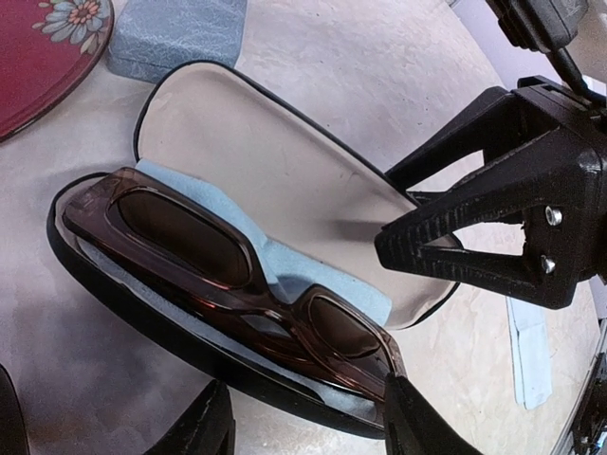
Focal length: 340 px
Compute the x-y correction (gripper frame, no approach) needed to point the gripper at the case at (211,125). left: 3.7 centimeters; up: 6.9 centimeters
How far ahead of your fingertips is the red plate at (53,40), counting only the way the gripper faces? 9.5 centimeters
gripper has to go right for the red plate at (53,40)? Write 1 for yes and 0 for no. 0
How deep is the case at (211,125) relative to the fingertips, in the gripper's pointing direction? 6.5 centimeters
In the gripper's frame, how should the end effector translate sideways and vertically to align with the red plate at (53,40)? left: 13.6 centimeters; up: 12.3 centimeters
